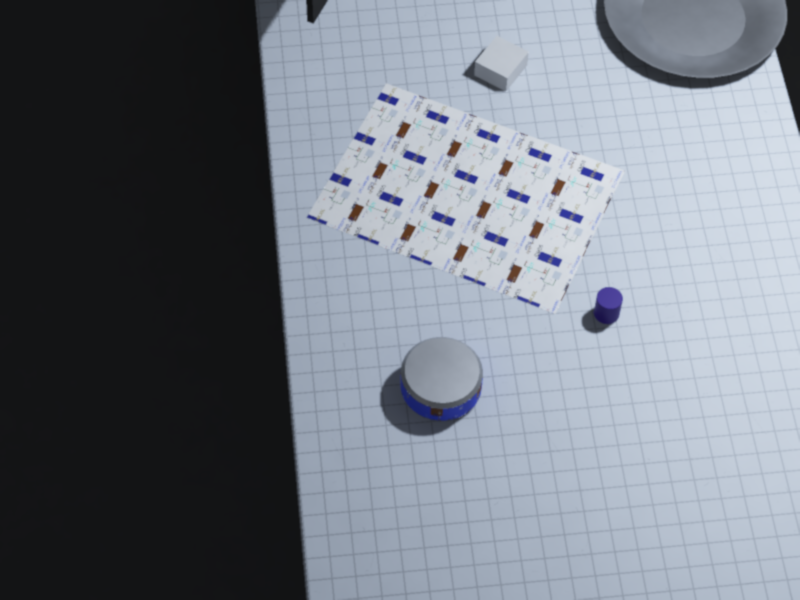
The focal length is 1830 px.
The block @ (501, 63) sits 2.11 m from the camera.
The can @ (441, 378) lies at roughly 1.88 m from the camera.
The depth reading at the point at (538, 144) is 2.08 m.
